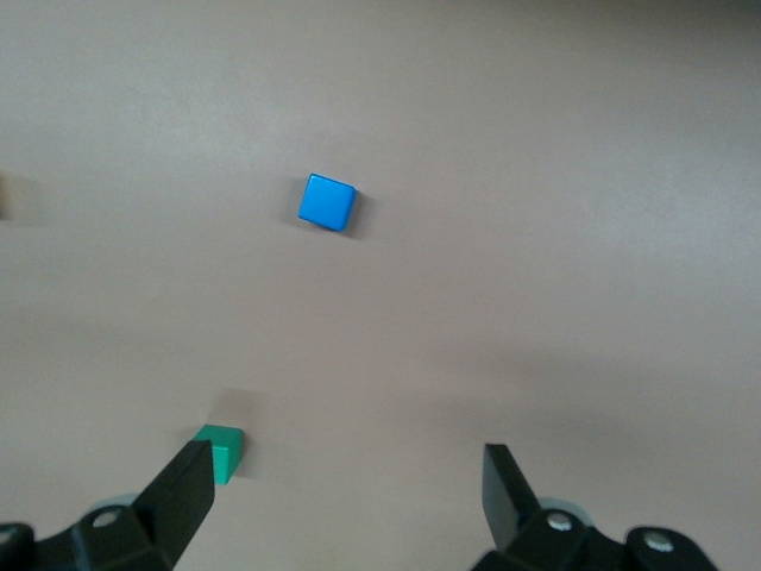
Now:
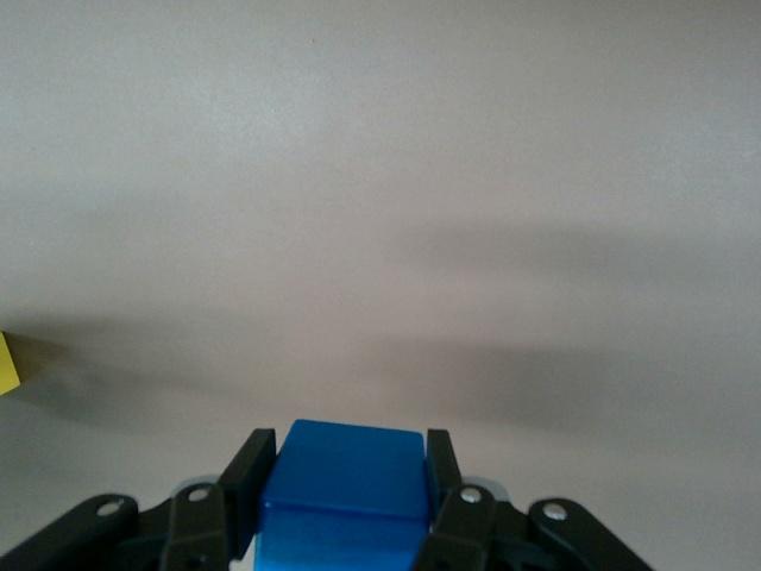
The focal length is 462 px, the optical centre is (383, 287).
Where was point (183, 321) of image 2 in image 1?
[125, 171]
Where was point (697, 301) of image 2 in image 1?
[447, 182]
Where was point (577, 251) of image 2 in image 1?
[378, 145]
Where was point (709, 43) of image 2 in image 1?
[448, 32]
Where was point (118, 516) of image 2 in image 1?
on the gripper
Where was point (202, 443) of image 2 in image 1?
[126, 263]
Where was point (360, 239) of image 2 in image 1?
[248, 125]
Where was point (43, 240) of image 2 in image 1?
[32, 106]
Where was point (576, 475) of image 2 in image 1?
[376, 298]
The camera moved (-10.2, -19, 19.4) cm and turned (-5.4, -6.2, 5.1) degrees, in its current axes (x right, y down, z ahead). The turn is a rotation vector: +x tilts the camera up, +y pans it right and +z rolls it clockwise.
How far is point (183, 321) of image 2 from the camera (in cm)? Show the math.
In image 1: (125, 171)
Lens distortion: small
With the camera's turn undone = (125, 171) rotated by (5.4, 6.2, -5.1) degrees = (171, 152)
Shift in y = 152 - 321 = -169 px
Pixels from centre = 152 - 287 = -135 px
Depth = (focal length * move down - pixels from centre * move ahead) / shift = (462 * (-19) - (-135) * 19.4) / (-169) = (-8778 - (-2619)) / (-169) = -6159 / (-169) = 36.4 cm
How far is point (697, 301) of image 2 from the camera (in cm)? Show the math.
In image 1: (447, 182)
Lens distortion: small
With the camera's turn undone = (447, 182) rotated by (5.4, 6.2, -5.1) degrees = (489, 125)
Shift in x = 489 - 697 = -208 px
Pixels from centre = 489 - 383 = 106 px
Depth = (focal length * move right - pixels from centre * move ahead) / shift = (462 * (-10.2) - 106 * 19.4) / (-208) = (-4712.4 - 2056.4) / (-208) = -6768.8 / (-208) = 32.5 cm
